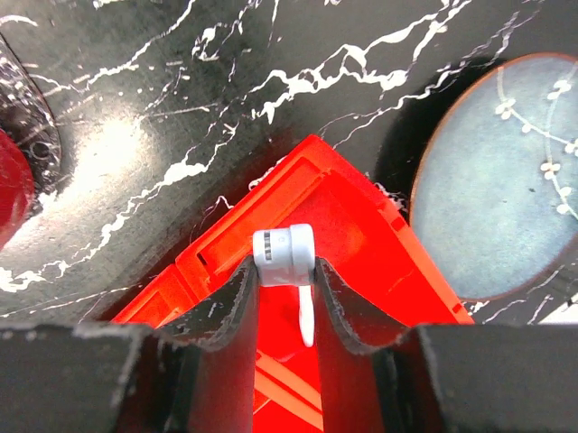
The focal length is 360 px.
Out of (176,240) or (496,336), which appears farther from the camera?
(176,240)

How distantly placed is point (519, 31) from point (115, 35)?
29.0cm

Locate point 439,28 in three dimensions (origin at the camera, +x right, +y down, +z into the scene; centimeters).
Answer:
(10.5, -13.8, 25.2)

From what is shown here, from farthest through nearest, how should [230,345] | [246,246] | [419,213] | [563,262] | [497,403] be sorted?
1. [563,262]
2. [419,213]
3. [246,246]
4. [230,345]
5. [497,403]

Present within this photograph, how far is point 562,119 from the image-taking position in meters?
0.299

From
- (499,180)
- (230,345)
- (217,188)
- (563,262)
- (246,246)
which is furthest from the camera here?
(563,262)

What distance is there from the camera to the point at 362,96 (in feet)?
0.826

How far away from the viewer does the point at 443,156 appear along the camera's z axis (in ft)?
0.904

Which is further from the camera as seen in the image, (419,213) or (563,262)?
(563,262)

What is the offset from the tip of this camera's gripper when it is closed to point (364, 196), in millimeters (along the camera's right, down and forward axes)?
(43, -33, 52)

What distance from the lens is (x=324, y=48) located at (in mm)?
232

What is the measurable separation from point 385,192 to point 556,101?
6.38 inches

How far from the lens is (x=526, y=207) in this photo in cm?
33.0

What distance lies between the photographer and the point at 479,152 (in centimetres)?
29.1

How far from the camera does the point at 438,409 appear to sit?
0.109 feet

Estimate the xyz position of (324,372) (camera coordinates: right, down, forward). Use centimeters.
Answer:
(0.9, 4.3, 9.9)

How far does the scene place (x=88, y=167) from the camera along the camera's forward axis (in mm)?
213

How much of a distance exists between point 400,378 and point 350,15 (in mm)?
242

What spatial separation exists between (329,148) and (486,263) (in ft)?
0.716

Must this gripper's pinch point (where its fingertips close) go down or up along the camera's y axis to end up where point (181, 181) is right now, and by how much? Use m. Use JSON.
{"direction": "up", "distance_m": 0.045}

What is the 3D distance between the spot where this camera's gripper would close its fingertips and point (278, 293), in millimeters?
142

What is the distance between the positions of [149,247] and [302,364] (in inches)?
6.53

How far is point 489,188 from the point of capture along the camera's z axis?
0.310 meters

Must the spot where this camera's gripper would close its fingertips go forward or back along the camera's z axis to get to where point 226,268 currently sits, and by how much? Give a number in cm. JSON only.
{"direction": "forward", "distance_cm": 6.3}

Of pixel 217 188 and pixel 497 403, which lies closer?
pixel 497 403

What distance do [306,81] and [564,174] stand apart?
26.4cm

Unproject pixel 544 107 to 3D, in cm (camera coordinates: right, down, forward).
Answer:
(20.8, -9.3, 28.9)
